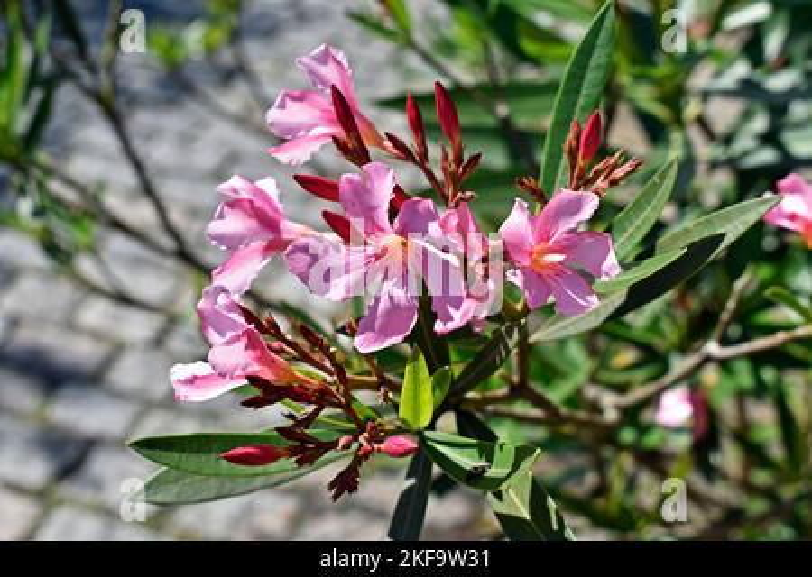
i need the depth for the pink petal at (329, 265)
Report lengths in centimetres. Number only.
44.2

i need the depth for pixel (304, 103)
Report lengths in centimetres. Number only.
48.8

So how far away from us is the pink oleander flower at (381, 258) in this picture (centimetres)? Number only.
44.2

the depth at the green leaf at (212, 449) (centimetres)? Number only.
49.4

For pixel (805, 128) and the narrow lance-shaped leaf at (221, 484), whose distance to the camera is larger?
pixel (805, 128)

